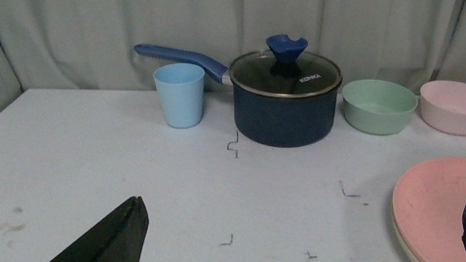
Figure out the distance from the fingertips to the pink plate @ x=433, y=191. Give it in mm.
426
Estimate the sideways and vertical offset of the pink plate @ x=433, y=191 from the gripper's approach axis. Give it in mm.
201 to the right and 243 down
